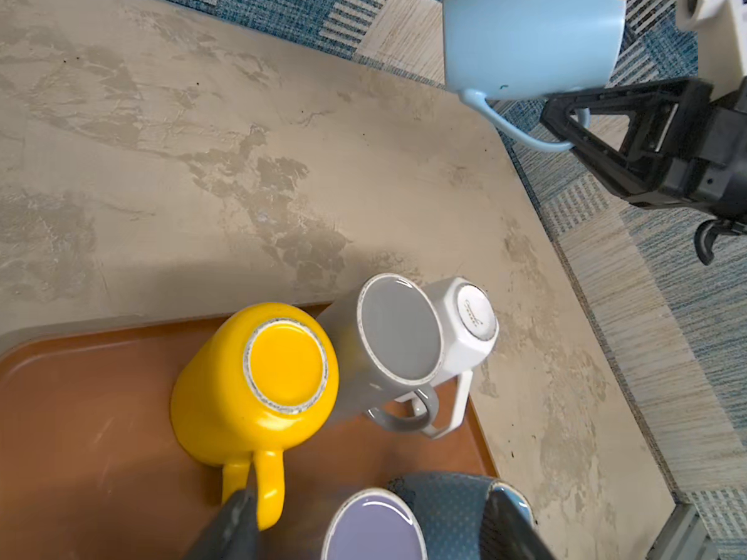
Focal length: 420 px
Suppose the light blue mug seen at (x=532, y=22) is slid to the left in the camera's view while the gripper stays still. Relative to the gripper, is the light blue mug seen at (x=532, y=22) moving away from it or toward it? toward it
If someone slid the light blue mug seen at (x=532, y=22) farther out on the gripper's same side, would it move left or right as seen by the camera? right
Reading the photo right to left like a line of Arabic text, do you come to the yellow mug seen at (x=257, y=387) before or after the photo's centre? after
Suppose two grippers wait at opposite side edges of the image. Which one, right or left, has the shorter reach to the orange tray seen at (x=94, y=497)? left
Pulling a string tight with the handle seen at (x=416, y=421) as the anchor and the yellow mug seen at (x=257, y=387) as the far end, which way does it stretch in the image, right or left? left
